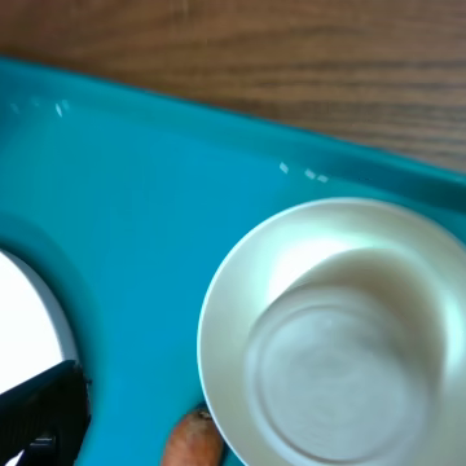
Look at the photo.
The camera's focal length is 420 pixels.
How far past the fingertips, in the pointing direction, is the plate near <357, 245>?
7.0 cm from the fingertips.
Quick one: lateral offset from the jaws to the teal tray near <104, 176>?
Estimate: 11.0 cm left.
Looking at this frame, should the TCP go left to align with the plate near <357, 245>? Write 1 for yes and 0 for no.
0
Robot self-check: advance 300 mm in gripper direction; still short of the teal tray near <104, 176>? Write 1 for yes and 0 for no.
0
